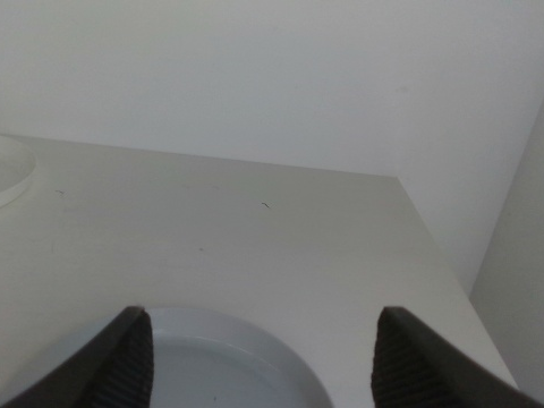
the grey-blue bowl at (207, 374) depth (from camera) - 0.321m.
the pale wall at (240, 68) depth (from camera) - 0.596m.
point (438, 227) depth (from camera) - 0.715m.
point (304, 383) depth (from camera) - 0.312m.
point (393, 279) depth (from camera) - 0.461m.
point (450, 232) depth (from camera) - 0.721m.
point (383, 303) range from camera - 0.428m.
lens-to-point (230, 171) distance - 0.617m.
